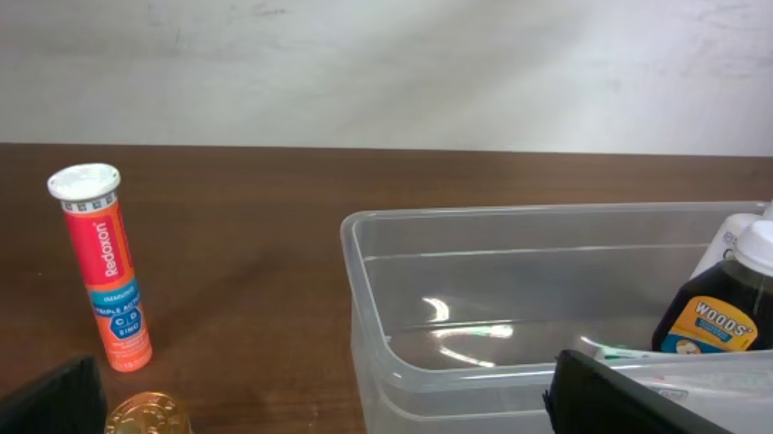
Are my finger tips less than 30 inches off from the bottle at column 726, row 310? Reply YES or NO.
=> YES.
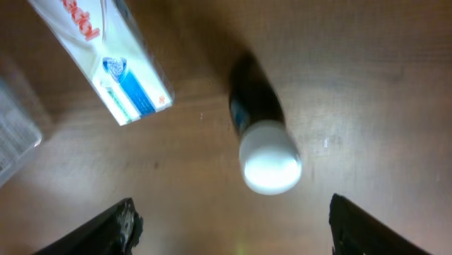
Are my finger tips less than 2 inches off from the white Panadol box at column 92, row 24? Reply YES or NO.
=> NO.
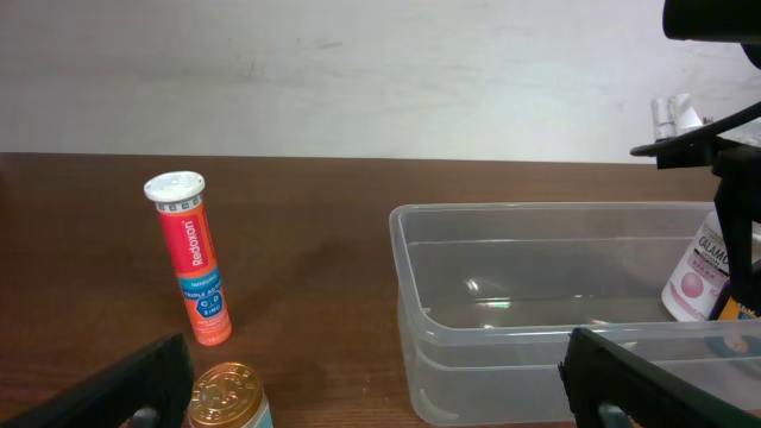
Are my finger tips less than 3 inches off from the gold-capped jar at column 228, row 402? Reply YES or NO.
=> NO.
